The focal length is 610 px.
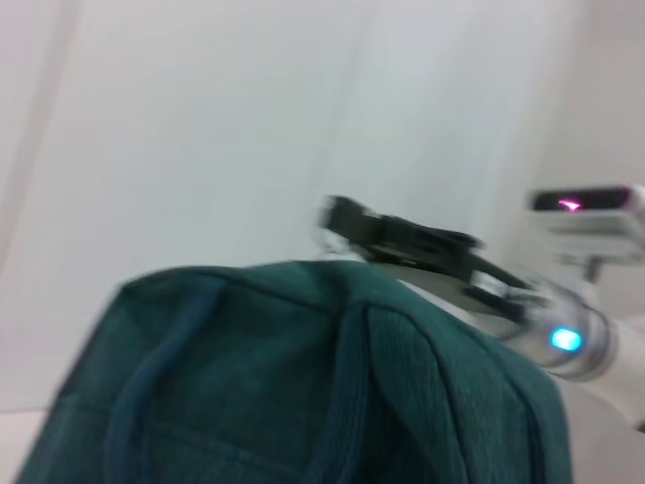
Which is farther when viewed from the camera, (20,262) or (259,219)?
(259,219)

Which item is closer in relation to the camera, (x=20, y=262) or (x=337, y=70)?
(x=20, y=262)

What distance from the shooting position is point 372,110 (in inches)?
30.33

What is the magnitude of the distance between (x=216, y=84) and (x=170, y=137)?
0.216 feet

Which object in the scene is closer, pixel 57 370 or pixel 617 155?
pixel 57 370

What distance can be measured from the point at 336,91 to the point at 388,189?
21.6cm

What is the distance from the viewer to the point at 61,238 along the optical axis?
1.516 feet

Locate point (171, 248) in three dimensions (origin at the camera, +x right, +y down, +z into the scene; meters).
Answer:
(-0.130, 0.003, 0.556)

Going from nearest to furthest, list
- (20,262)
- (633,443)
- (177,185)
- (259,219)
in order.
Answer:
(20,262) < (177,185) < (259,219) < (633,443)

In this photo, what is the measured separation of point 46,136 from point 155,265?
156 mm

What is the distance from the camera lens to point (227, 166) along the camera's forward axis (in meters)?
0.583

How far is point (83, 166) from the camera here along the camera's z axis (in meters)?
0.459

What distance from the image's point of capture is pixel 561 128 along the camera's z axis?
4.948ft

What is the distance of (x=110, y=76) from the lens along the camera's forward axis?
1.490 ft

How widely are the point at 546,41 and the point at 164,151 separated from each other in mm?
984

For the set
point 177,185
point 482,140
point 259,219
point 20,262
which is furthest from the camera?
point 482,140

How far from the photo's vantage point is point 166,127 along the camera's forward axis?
1.676 feet

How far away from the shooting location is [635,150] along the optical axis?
144.2 cm

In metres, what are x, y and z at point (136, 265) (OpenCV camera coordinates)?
(-0.154, 0.018, 0.528)

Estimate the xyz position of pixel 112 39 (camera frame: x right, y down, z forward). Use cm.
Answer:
(-14.7, -14.8, 44.7)

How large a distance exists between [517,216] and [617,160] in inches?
10.64

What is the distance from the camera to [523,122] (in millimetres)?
1272

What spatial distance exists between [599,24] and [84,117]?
57.22 inches
